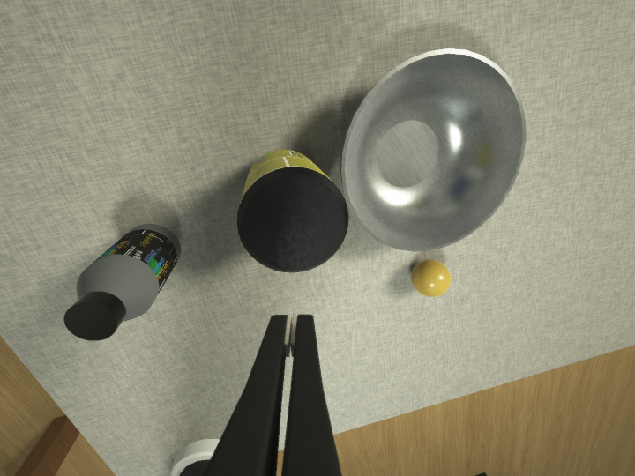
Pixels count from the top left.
(1) what is distance of the spot at (166, 11) to the camera
Give it in centimetres.
Solution: approx. 22.4 cm
(2) Say whether the ball at pixel (430, 278) is located less than 20 cm from the camera that shot this. Yes or no?
Solution: no
(3) What is the depth value of the bowl at pixel (433, 150) in centimetres?
Solution: approx. 29.7 cm
(4) Distance of the can at pixel (291, 213) from the lens in centimetres?
Solution: approx. 18.7 cm
